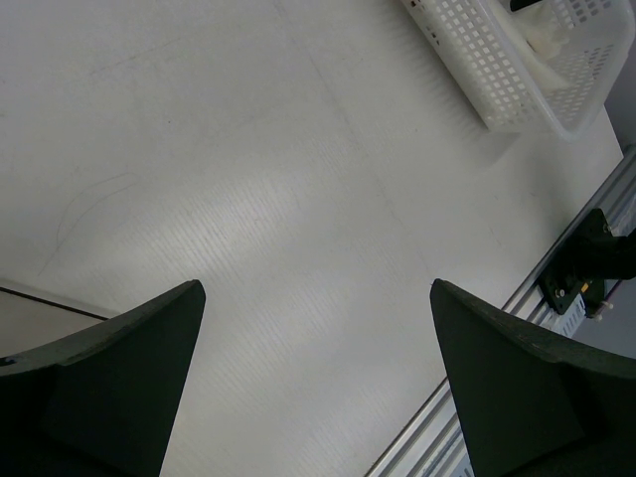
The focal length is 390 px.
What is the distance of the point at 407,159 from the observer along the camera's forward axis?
447 mm

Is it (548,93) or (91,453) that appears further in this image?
(548,93)

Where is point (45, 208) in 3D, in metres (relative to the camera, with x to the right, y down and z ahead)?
(-0.202, -0.027, 0.290)

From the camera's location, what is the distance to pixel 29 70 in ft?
0.957

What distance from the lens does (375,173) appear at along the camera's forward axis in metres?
0.425

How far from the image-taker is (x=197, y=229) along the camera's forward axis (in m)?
0.338

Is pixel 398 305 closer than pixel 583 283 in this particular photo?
Yes

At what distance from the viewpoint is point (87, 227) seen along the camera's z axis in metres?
0.301

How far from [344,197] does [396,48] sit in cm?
19.6

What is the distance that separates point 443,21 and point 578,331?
0.497 metres

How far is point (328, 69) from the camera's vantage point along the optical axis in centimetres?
40.5

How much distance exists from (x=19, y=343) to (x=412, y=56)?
481mm

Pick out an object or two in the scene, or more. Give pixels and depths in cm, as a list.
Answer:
- perforated tray [507,70]: 42.4 cm
- bare table [316,288]: 38.5 cm

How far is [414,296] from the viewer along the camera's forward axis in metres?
0.442

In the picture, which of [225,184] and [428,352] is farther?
[428,352]

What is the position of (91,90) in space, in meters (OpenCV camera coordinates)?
(-0.177, -0.123, 0.308)

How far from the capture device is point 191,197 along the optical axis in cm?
33.6

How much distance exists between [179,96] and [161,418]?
29.8 cm
